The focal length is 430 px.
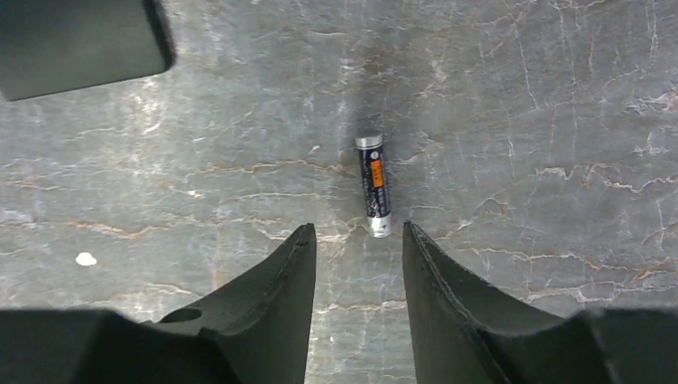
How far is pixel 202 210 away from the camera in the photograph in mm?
174

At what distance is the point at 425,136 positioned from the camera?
16.5 centimetres

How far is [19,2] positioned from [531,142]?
18.4 centimetres

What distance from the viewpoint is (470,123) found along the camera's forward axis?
16.3 cm

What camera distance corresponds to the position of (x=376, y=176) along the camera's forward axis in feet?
0.527

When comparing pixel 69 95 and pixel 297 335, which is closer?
pixel 297 335

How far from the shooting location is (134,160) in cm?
16.5

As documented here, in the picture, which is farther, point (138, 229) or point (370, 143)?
point (138, 229)

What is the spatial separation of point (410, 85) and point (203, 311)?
0.368 ft

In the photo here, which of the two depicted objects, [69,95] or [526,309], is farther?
[69,95]

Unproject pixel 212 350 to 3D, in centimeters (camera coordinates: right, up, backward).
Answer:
(-1.4, -1.7, -4.8)

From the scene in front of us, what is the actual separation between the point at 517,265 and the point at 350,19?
0.421 feet

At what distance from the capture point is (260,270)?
0.102 metres

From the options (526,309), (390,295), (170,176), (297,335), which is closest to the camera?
(526,309)

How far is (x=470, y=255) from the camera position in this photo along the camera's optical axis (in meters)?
0.187

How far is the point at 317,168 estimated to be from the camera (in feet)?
0.553

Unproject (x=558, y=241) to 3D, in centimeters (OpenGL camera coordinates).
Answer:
(9.8, -2.2, -18.6)

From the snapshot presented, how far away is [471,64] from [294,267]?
0.333ft

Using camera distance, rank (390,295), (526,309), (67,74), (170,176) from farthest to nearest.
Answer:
(390,295) → (170,176) → (67,74) → (526,309)

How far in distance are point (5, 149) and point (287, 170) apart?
10.2 cm

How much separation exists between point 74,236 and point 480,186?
165mm

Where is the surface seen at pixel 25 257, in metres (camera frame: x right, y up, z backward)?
(-0.126, -0.026, -0.180)

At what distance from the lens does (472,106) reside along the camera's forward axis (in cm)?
16.1
